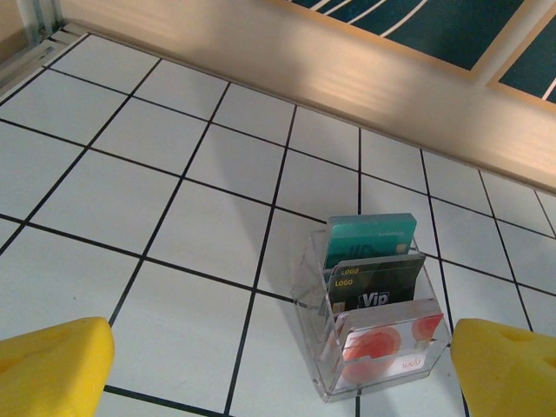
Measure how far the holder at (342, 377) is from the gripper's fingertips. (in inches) Distance is 7.5 inches.
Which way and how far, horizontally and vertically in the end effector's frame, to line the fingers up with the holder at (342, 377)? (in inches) Shift 1.9 inches right and 6.0 inches down.
